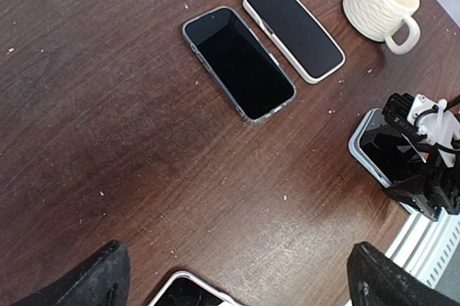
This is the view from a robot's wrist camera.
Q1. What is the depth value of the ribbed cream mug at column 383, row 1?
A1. about 12.2 inches

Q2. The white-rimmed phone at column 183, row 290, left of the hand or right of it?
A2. left

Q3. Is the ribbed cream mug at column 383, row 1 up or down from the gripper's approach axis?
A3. up

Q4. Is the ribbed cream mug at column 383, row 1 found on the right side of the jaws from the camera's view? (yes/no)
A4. yes

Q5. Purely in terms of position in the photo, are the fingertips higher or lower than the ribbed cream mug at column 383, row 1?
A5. lower

